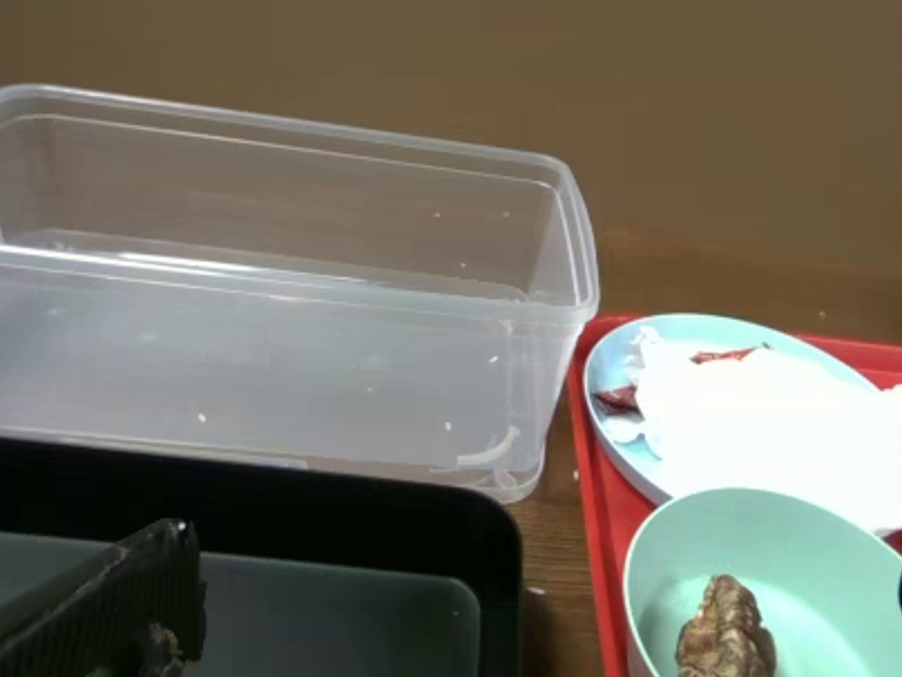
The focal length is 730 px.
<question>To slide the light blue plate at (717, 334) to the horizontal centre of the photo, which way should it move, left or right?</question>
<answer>left</answer>
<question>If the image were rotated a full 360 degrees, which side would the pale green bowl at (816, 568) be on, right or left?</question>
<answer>right</answer>
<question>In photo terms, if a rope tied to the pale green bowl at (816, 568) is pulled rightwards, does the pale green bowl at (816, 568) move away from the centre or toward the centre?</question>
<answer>away from the centre</answer>
